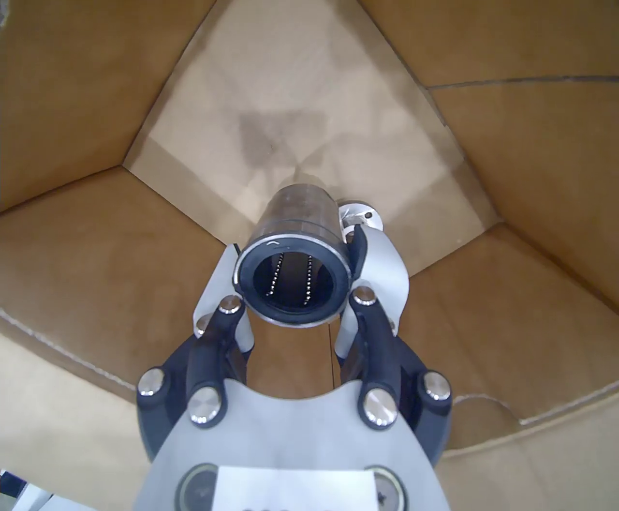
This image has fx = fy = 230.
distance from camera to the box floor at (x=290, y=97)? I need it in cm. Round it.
Around 17 centimeters.
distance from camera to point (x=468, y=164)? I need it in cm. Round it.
Around 18 centimeters.
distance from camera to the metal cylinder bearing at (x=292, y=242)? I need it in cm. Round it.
Around 10 centimeters.
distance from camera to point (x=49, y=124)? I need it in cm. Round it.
Around 11 centimeters.
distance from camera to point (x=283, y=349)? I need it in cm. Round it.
Around 21 centimeters.
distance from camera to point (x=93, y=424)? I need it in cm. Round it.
Around 12 centimeters.
